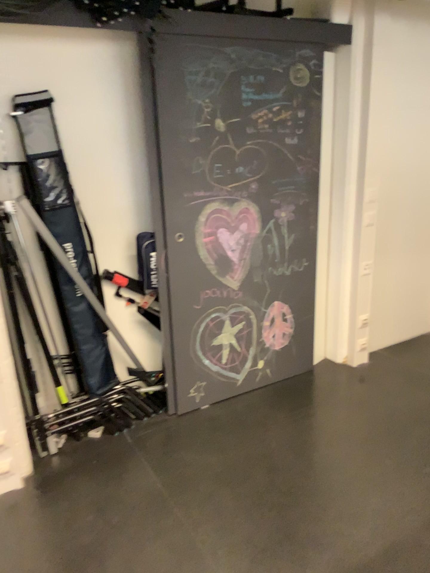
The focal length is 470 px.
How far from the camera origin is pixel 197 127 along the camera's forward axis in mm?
2389

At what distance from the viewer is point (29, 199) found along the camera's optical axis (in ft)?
7.50

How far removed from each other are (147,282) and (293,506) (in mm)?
1323

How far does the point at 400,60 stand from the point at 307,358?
1982 millimetres

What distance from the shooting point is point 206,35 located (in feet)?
7.43

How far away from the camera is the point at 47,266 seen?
2.47 metres

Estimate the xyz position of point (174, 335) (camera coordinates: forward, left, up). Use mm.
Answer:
(2629, 219, -309)

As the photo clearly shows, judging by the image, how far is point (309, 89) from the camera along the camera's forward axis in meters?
2.71

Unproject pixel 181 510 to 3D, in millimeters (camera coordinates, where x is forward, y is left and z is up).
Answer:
(2055, 142, -1002)

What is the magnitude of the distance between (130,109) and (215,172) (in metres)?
0.55

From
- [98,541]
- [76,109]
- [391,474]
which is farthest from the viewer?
[76,109]

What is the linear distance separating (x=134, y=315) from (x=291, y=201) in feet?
3.77

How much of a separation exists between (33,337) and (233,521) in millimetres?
1369

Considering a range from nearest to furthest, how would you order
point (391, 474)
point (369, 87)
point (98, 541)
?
point (98, 541)
point (391, 474)
point (369, 87)

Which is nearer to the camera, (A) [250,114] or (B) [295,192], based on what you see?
(A) [250,114]

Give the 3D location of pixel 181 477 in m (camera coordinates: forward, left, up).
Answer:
(2.26, 0.16, -0.94)

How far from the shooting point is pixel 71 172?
2.41 metres

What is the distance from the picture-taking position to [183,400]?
109 inches

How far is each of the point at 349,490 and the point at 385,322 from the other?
162 cm

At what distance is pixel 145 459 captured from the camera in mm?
2398

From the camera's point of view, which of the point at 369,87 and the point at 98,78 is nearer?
the point at 98,78

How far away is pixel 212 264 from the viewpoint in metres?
2.63
